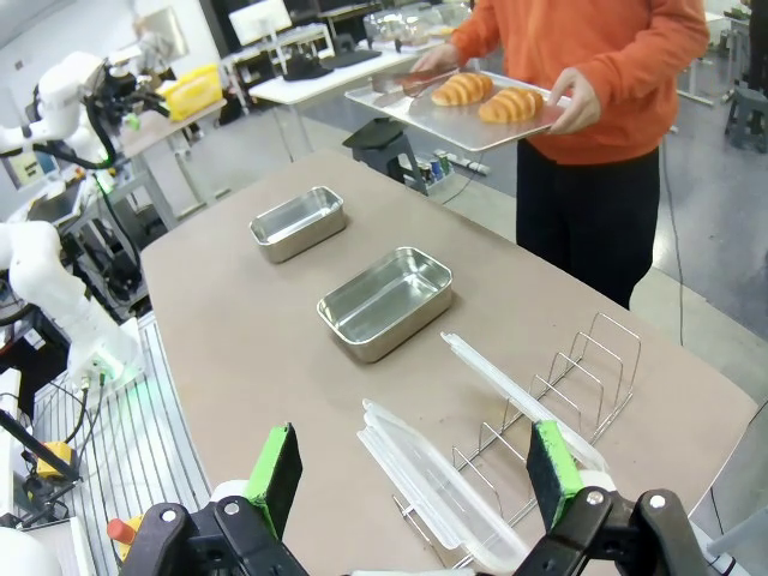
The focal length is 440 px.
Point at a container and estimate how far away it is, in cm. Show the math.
Location: (390, 300)
Endpoints: (338, 337), (441, 264)
Size in pixels = sqrt((441 - 338)^2 + (337 - 264)^2) = 126 px
Physical size ≈ 18.7 cm
Depth = focal length * physical size / size in pixels = 440 * 18.7 / 126 = 65.3 cm
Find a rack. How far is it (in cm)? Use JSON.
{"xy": [588, 405], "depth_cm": 43.8}
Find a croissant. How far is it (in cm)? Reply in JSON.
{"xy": [516, 105], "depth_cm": 50.6}
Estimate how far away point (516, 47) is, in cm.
62.6
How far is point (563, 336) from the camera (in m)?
0.52
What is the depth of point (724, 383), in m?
0.38
